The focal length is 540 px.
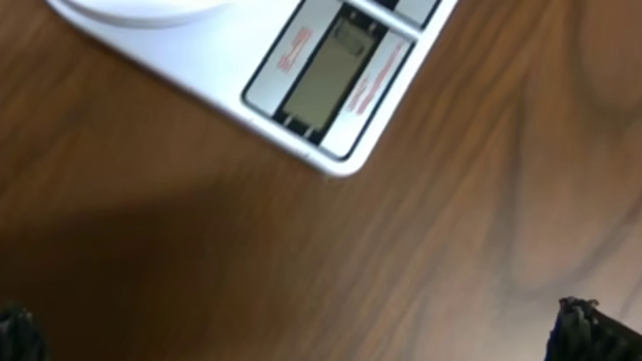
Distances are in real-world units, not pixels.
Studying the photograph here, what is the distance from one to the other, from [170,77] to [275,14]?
56 mm

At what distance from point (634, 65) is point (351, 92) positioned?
14.1 cm

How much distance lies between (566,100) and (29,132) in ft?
0.852

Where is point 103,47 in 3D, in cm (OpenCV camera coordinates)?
(-10.9, -6.7, 26.3)

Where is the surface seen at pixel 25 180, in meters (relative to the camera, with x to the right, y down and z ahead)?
(-0.141, 0.000, 0.251)

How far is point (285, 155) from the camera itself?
0.833ft

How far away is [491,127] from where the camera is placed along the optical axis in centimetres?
25.8

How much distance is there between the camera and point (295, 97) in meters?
0.240

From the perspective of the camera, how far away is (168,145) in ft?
0.835

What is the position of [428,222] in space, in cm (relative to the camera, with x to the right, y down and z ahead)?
(4.8, 1.9, 24.9)

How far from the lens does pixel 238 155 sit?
254 mm

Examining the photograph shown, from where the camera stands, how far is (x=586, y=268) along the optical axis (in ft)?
0.809

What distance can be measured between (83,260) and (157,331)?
0.047m

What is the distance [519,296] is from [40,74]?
25.0 centimetres

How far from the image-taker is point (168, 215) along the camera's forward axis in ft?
0.815

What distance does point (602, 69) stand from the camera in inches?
10.39

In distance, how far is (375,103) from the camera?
243 millimetres

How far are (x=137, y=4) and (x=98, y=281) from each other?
0.411 feet
